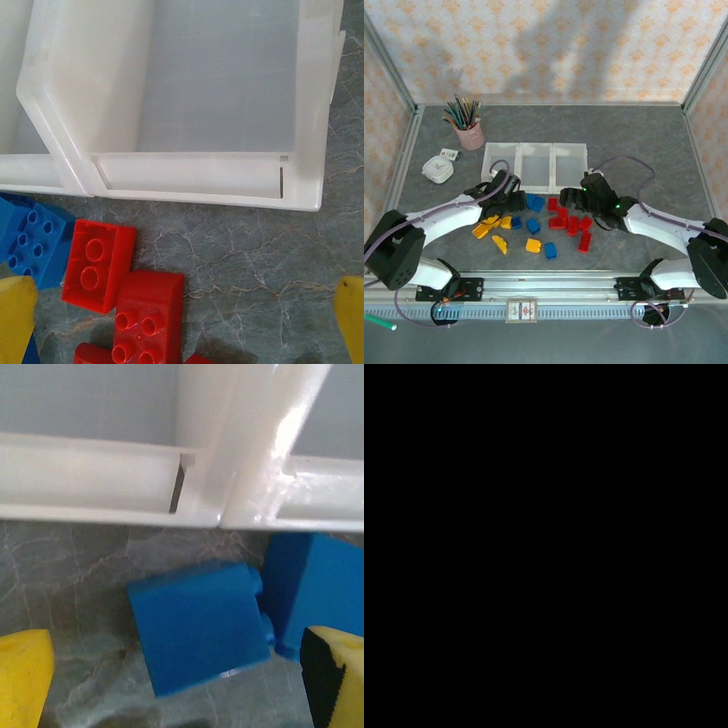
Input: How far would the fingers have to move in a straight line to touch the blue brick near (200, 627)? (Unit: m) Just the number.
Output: 0.015
